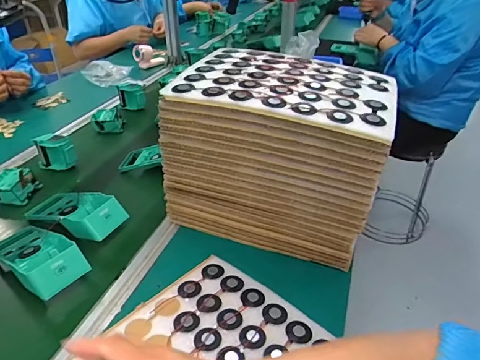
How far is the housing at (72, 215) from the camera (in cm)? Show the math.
Opposite edges: (36, 206), (124, 222)
Actual span ≈ 16.1 cm
Span in pixels = √((124 - 36)² + (222 - 206)²) = 89 px
Focal length ≈ 380 px
Distance = focal length × actual span / span in pixels = 380 × 16.1 / 89 = 68.7 cm
